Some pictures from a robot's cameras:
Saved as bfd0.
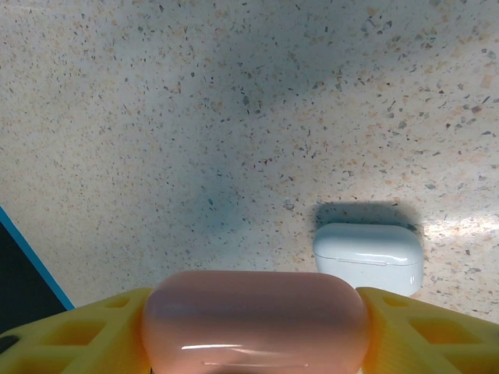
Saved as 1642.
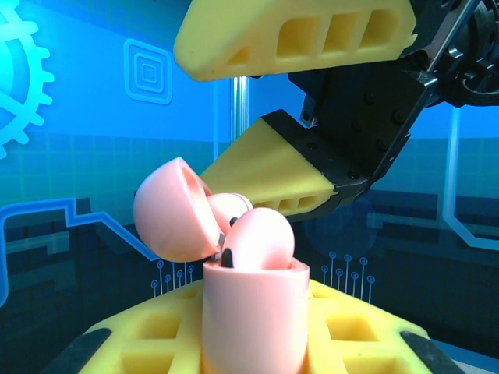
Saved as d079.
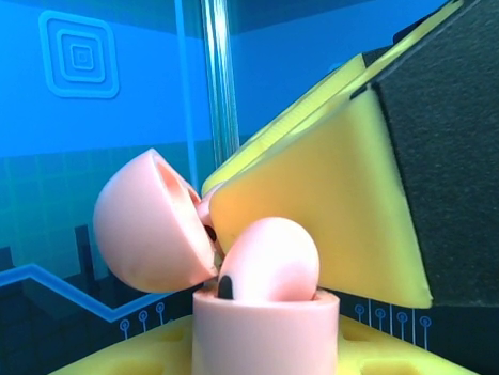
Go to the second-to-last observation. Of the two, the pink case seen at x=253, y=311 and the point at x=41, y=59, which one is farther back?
The point at x=41, y=59 is further.
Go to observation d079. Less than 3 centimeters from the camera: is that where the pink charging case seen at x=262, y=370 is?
No.
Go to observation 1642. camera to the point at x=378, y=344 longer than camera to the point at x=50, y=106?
No.
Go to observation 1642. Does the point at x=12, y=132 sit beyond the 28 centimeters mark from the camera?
Yes.
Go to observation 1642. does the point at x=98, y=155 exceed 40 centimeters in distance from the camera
Yes.
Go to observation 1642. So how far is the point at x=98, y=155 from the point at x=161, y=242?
Looks like 53 centimeters.
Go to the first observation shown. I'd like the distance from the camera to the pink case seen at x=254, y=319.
7 centimeters.
